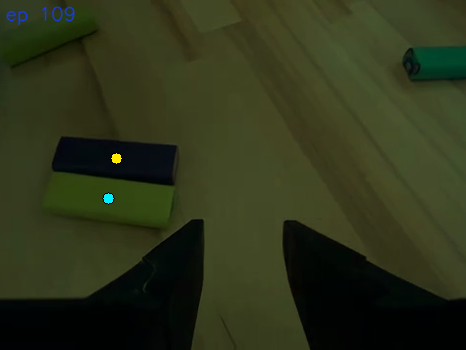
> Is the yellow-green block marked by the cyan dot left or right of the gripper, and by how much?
Left 7.3 centimetres.
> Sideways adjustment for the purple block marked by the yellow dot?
Left 7.2 centimetres.
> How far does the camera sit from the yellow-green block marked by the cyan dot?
18.3 centimetres.
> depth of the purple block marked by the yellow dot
19.5 centimetres.
